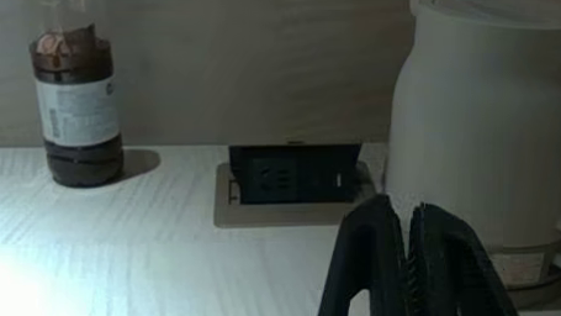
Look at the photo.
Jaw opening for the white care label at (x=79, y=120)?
My estimate is 61 mm.
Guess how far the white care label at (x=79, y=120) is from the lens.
About 653 mm from the camera.
